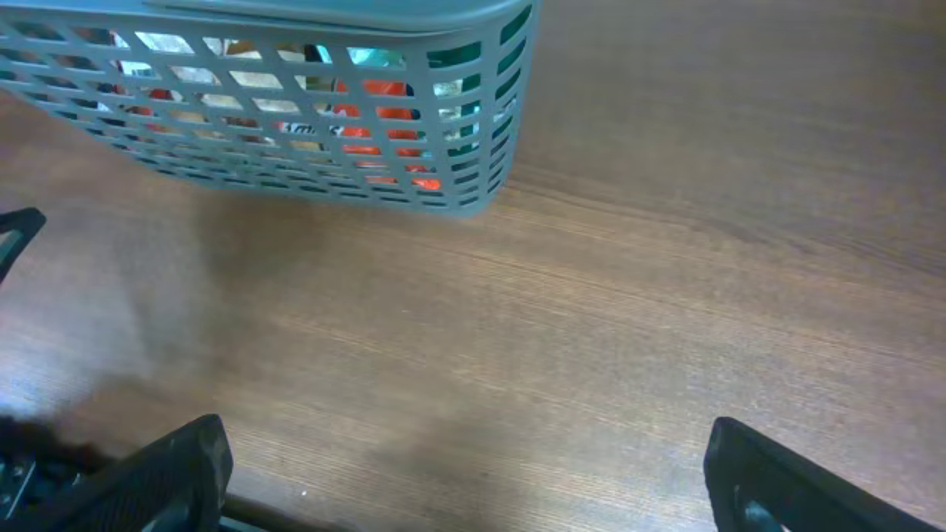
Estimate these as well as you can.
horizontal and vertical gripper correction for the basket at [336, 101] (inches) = left 2.9, up 1.7
